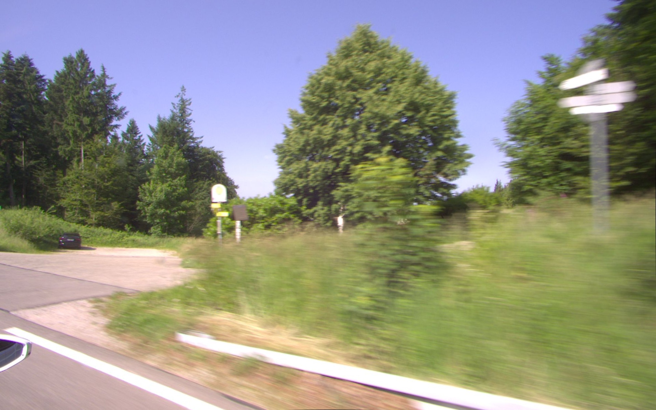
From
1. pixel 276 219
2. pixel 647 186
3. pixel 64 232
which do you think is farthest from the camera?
pixel 64 232

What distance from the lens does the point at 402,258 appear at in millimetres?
4624

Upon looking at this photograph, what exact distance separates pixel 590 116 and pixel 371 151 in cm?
1159

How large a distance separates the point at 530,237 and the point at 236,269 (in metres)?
4.58

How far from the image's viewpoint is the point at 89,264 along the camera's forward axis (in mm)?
11650

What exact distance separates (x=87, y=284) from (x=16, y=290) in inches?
47.4

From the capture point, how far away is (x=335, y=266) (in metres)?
5.47

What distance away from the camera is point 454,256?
16.9 ft

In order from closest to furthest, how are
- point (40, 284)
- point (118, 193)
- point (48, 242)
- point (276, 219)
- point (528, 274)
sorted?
1. point (528, 274)
2. point (40, 284)
3. point (276, 219)
4. point (48, 242)
5. point (118, 193)

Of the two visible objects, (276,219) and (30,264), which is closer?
(30,264)

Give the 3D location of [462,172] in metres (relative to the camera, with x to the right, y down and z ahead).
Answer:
(6.47, -1.81, 16.19)

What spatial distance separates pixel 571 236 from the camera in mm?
4770

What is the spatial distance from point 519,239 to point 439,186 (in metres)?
13.8

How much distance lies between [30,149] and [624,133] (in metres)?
84.1

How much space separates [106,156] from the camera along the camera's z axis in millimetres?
47169

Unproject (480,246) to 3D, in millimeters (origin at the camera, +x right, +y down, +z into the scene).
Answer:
(2526, 556, 5585)

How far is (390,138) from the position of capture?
1586 cm

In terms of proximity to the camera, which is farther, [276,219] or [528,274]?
[276,219]

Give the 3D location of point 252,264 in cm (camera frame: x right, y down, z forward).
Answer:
(-134, 90, 590)

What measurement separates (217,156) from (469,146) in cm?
6237

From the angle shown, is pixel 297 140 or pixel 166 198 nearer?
pixel 297 140

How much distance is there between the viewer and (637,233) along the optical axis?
4240mm

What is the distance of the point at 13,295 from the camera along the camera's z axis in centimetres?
625
